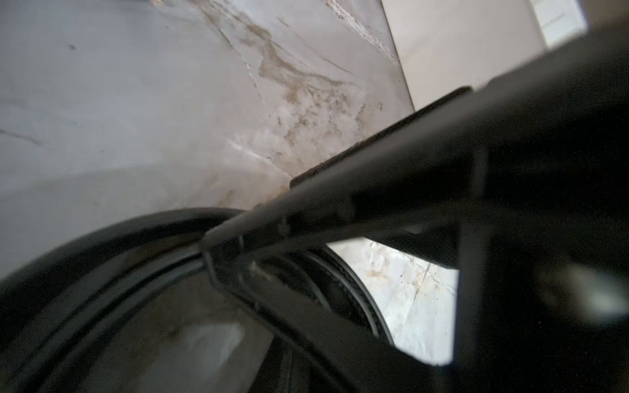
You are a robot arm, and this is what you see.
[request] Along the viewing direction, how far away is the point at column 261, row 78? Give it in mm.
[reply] 116 millimeters
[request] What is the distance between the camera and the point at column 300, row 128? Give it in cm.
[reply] 12.3 centimeters
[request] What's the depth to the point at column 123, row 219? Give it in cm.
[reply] 7.8 centimeters
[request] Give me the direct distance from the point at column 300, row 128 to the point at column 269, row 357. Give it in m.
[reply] 0.103 meters
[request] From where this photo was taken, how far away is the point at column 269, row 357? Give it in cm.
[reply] 8.8 centimeters
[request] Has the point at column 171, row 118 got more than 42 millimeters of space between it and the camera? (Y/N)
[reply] Y
